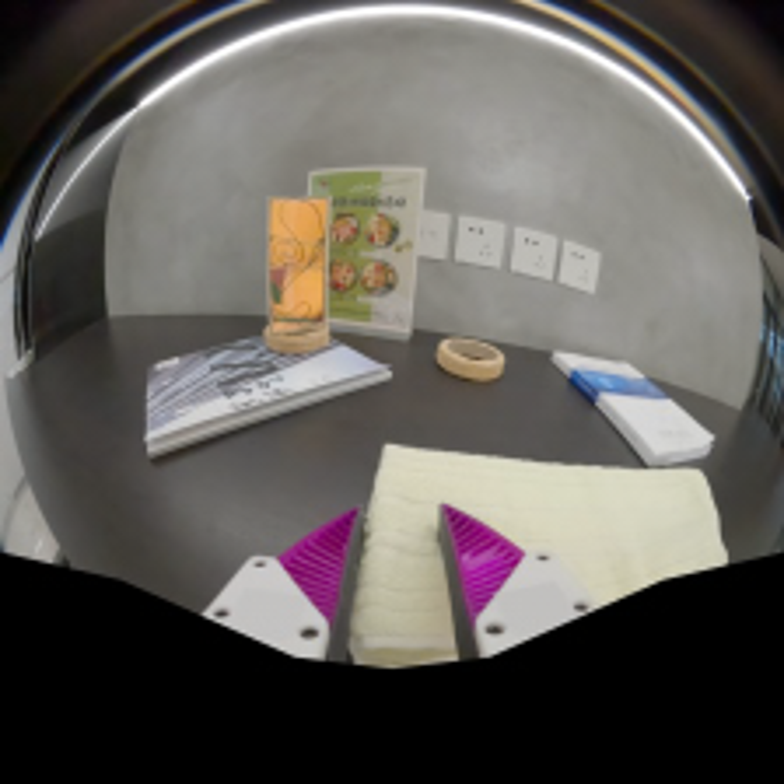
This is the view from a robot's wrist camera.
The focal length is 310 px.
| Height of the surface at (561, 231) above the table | 9.8 inches. |
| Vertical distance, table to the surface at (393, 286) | 3.7 inches. |
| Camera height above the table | 7.0 inches. |
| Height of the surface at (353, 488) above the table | 0.0 inches. |
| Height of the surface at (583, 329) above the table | 2.6 inches. |
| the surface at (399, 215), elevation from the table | 8.6 inches. |
